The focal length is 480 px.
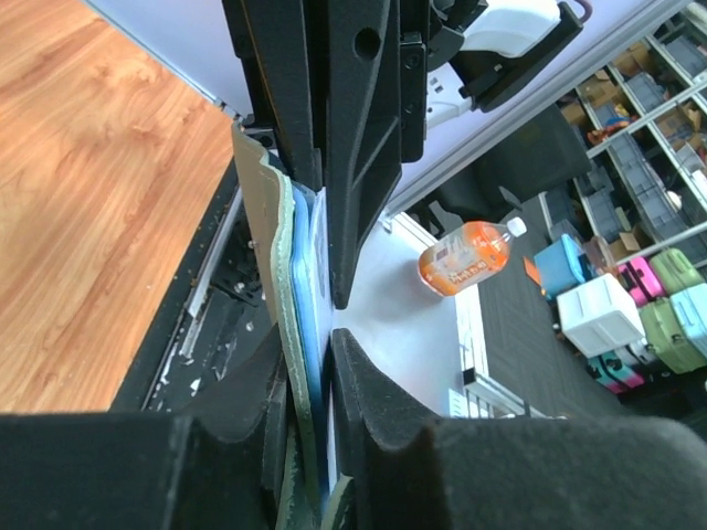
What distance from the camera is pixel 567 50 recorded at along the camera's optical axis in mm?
728

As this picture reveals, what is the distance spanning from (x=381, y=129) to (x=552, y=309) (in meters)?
4.236

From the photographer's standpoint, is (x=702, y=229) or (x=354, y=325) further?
(x=702, y=229)

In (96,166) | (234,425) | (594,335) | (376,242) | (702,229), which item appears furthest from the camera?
(702,229)

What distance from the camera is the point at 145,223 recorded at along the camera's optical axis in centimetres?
54.1

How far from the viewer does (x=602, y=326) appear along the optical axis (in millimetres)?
3670

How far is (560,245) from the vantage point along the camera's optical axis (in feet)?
13.973

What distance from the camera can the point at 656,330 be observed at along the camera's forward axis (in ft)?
12.361

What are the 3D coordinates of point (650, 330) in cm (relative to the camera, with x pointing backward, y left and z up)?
(-380.8, -226.9, -50.6)

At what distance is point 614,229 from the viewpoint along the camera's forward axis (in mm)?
4652

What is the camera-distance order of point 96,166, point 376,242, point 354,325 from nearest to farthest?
point 96,166 < point 354,325 < point 376,242

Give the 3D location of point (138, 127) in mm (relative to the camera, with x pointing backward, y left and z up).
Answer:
(-608, 283, 181)

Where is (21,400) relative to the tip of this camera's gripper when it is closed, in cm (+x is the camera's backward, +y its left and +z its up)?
(-22.0, 26.1, -9.2)

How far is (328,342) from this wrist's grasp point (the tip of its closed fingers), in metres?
0.021

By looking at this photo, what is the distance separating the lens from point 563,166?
7.888 ft

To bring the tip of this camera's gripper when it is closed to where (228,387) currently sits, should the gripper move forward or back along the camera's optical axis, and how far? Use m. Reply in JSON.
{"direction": "back", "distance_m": 0.058}

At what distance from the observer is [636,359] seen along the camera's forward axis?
3866 mm

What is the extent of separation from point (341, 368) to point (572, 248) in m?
4.577

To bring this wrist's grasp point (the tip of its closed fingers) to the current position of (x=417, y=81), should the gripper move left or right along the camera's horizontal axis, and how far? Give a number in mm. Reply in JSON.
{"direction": "right", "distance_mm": 36}

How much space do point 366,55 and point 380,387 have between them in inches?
3.89

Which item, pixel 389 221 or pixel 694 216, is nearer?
pixel 389 221

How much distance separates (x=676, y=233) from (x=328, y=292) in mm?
4818

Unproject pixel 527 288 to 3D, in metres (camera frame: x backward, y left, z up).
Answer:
(-3.905, -1.377, -0.190)

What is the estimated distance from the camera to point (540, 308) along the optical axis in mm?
3891

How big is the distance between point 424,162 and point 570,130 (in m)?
1.919

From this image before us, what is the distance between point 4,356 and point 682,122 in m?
5.673

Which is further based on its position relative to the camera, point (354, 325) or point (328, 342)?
point (354, 325)
